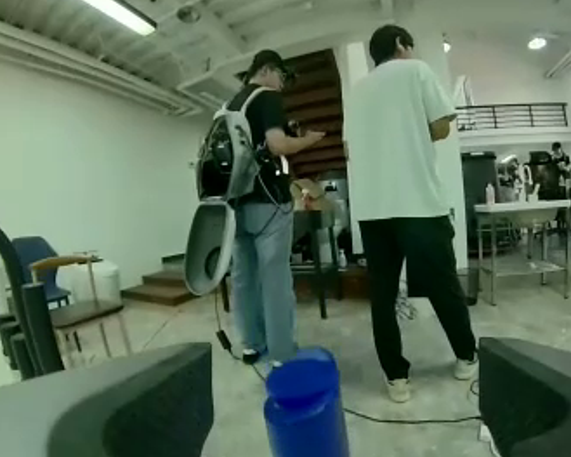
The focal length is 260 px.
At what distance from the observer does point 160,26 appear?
234.4 centimetres

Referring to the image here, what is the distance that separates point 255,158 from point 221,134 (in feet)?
0.688

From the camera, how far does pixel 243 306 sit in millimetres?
1470

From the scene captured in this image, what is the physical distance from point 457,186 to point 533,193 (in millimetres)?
788

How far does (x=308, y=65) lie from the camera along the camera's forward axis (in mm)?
2954

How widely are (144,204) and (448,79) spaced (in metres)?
3.899

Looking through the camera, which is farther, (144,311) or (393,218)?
(144,311)

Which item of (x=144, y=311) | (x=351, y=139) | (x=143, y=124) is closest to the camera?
(x=351, y=139)

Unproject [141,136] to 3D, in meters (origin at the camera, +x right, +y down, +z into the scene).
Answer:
(-2.038, -1.227, 3.480)

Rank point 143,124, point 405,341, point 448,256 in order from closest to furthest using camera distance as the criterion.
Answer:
point 448,256 < point 405,341 < point 143,124

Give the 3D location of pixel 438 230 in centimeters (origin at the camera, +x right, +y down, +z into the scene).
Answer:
(54.5, 1.1, 83.6)

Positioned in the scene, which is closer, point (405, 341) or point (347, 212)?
point (405, 341)

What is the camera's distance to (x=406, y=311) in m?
1.766

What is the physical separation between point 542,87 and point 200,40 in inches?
345.04

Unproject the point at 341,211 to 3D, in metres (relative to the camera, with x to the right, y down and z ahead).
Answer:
(0.626, -0.198, 2.939)

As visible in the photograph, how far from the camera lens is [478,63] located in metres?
5.284

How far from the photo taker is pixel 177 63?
293.9 centimetres

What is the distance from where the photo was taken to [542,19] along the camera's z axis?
4.329 ft

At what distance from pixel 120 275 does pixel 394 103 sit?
356.8 centimetres

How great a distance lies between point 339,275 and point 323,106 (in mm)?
2406

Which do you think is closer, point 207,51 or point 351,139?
point 351,139

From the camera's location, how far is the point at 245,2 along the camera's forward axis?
2101mm

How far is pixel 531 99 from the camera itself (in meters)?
4.898
